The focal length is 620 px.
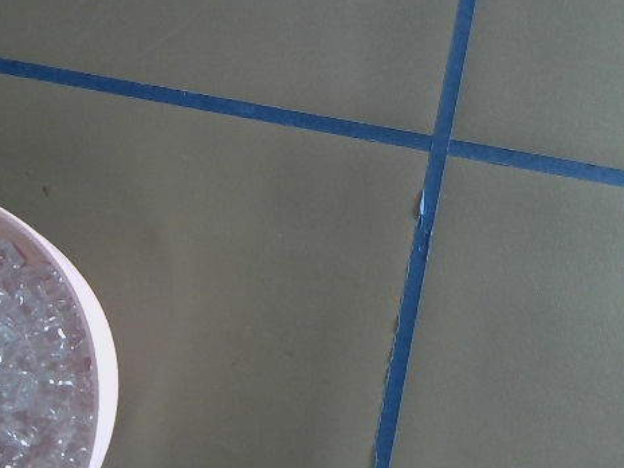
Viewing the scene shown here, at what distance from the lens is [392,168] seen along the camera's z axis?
14.74 inches

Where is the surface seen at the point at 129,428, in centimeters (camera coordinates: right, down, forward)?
(-10.6, 11.3, 36.8)

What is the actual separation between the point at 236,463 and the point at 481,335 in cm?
15.8

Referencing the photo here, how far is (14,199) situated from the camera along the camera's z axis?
38.9cm

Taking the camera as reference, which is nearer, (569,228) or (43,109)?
(569,228)

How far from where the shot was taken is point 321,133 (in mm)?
380

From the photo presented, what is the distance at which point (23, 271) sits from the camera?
1.123 ft

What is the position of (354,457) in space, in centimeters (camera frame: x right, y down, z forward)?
(2.4, 12.7, 35.7)

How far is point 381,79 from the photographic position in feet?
1.250

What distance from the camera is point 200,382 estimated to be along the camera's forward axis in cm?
36.8

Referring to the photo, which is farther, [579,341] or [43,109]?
[43,109]

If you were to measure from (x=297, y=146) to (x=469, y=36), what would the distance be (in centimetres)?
12.7

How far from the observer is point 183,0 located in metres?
0.396

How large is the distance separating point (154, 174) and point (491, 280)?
21.3 centimetres

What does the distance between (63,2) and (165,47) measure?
0.077m

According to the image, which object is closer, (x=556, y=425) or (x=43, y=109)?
(x=556, y=425)

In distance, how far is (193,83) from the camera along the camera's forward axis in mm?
389

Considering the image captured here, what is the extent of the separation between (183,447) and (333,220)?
0.518 ft

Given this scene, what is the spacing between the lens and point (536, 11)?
1.244 feet

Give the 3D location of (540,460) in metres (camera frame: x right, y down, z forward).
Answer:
(0.127, 0.127, 0.350)

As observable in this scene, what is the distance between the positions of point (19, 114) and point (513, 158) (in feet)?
1.017
